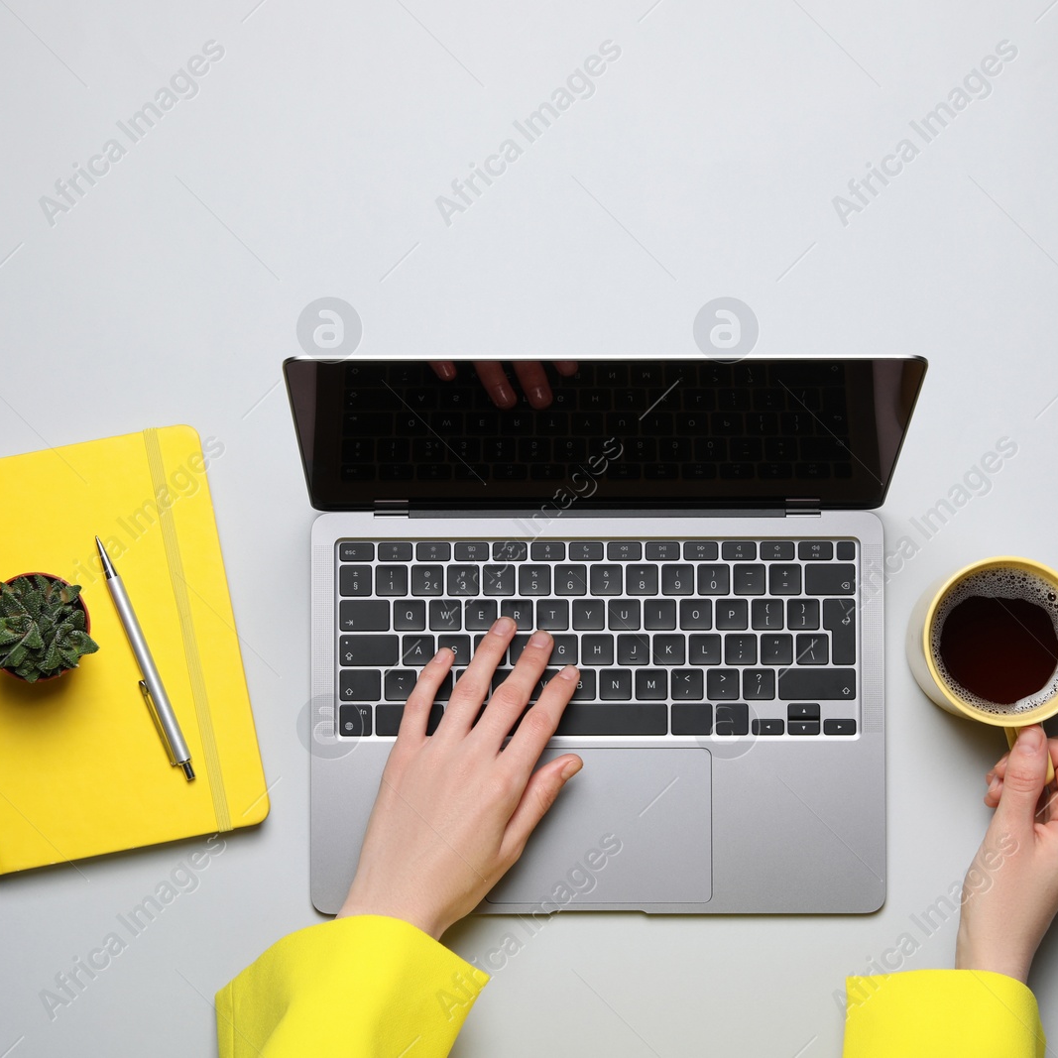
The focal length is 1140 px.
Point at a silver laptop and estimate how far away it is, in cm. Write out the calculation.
Location: (628, 595)
Edge pixels: (294, 419), (884, 757)
Span in the image = √((884 − 294)² + (757 − 419)²) = 680 px
Physical span ≈ 35.3 cm
Distance from the camera = focal length × physical span ÷ span in the image = 1140 × 35.3 ÷ 680 = 59.2 cm
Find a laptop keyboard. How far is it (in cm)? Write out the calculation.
Location: (612, 630)
Edge pixels: (340, 616), (854, 640)
Span in the image = √((854 − 340)² + (640 − 616)²) = 515 px
Physical span ≈ 26.8 cm
Distance from the camera = focal length × physical span ÷ span in the image = 1140 × 26.8 ÷ 515 = 59.3 cm
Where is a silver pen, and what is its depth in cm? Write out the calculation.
Location: (148, 673)
Edge pixels: (97, 539), (189, 780)
Span in the image = √((189 − 97)² + (780 − 539)²) = 258 px
Physical span ≈ 13.7 cm
Distance from the camera = focal length × physical span ÷ span in the image = 1140 × 13.7 ÷ 258 = 60.5 cm
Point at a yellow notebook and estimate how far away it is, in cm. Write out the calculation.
Location: (97, 706)
Edge pixels: (68, 446), (129, 846)
Span in the image = √((129 − 68)² + (846 − 446)²) = 405 px
Physical span ≈ 21.7 cm
Distance from the camera = focal length × physical span ÷ span in the image = 1140 × 21.7 ÷ 405 = 61.1 cm
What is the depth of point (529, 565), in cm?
59.6
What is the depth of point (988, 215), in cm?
64.4
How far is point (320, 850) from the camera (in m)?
0.595
